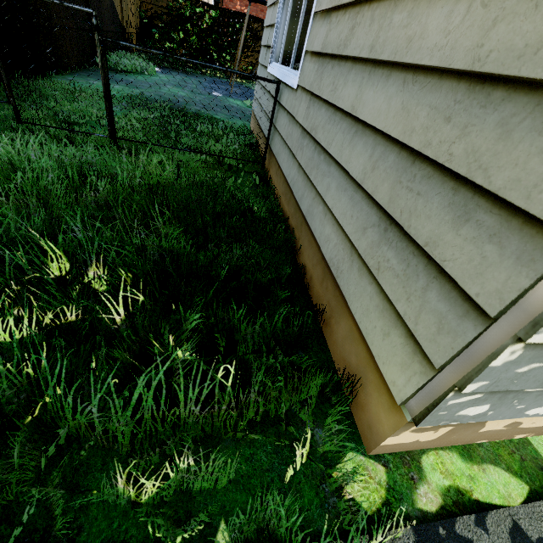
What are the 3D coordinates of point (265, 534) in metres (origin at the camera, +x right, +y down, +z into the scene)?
(-0.02, 0.92, 0.95)

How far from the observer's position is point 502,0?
2.50ft

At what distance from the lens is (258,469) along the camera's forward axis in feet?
3.58

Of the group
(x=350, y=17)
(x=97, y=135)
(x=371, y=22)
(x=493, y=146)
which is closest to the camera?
(x=493, y=146)

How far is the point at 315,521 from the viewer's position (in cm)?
100

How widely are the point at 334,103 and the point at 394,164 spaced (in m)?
0.87

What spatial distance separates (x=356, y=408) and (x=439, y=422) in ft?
1.35

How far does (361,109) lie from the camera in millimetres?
1424

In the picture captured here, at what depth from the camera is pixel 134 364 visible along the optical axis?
131 centimetres

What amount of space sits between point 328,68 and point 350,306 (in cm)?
168

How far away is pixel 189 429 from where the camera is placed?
1038mm

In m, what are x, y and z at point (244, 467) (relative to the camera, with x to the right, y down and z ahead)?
(-0.10, 0.76, 1.05)

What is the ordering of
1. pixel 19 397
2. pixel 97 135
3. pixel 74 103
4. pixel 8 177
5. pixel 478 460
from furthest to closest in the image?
pixel 74 103, pixel 97 135, pixel 8 177, pixel 478 460, pixel 19 397

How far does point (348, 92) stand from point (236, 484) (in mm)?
2028

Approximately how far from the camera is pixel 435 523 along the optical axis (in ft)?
3.45

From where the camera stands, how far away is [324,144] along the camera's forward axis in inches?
72.9

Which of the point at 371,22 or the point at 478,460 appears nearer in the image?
the point at 478,460

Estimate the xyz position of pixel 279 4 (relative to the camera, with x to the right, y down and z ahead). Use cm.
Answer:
(11, -354, 360)

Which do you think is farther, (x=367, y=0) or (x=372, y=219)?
(x=367, y=0)

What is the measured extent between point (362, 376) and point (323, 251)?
78 cm

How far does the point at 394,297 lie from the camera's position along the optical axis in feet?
3.55

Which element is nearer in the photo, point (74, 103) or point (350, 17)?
point (350, 17)

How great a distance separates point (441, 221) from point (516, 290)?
0.31m
